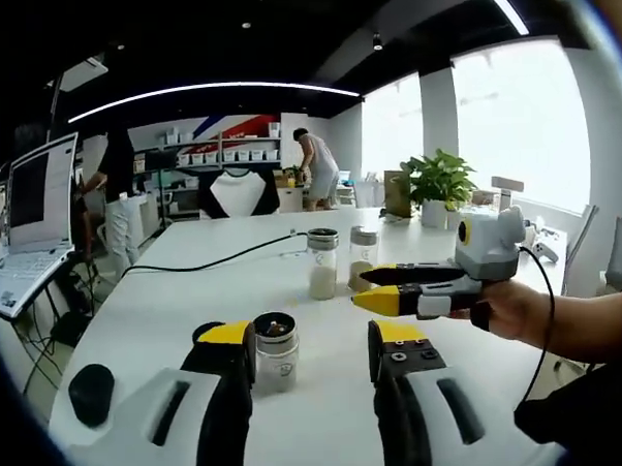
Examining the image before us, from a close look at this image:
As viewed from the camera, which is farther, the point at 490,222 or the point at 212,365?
the point at 490,222

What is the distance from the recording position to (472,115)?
178.1 centimetres

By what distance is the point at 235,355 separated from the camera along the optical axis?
0.072 metres

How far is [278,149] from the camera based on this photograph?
4.955 m

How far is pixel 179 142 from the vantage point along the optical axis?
412.0 cm

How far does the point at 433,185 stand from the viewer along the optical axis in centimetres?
84.8

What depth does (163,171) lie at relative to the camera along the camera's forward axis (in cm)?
299.7

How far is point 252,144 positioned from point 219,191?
4.210 meters

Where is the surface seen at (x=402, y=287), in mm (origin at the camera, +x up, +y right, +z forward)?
(-55, 90, 197)

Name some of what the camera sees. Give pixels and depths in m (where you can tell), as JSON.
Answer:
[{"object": "black mouse", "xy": [90, 381]}, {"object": "black cable", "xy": [214, 263]}, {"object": "laptop", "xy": [38, 193]}, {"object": "white tabletop", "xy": [174, 302], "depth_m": 0.343}, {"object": "potted plant", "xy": [438, 178], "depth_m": 0.812}]

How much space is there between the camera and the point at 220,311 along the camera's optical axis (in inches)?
13.26

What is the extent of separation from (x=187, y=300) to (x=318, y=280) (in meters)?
0.256

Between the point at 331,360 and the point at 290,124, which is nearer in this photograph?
the point at 331,360

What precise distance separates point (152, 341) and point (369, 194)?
1.928m

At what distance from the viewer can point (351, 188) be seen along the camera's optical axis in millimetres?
3266

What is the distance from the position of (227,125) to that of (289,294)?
17.657 feet

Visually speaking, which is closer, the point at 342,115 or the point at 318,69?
the point at 318,69

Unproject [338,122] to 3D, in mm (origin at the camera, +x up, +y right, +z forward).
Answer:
(2735, 674, 4870)
